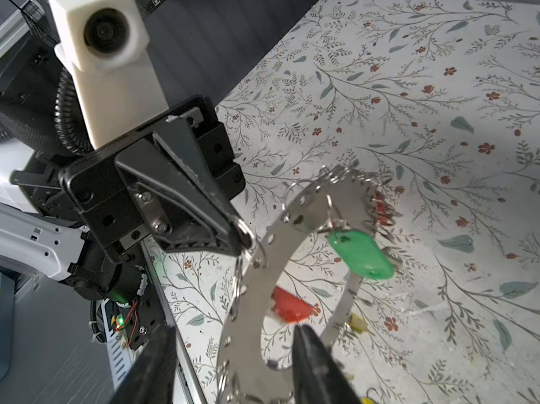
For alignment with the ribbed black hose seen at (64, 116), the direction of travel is left.
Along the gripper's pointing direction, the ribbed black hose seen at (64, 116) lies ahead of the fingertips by 142 mm.
